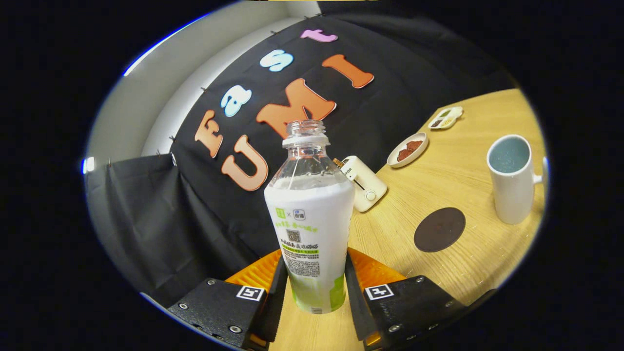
What's the range from the camera to the bottle at 312,229? Roughly is fine. Reply in plain English.
=> Somewhere near 87 mm.
The shallow plate at 407,150: how much farther than the small cream toaster at 363,183? Roughly is fine. Reply in plain English.
=> About 109 mm.
So which is further, the dark round coaster at 439,229 or the spot at pixel 361,93? Reply in plain English.
=> The spot at pixel 361,93.
Ranking the spot at pixel 214,197 and the spot at pixel 405,214 by distance from the camera, which comes out farther? Reply in plain English.
=> The spot at pixel 214,197 is further.
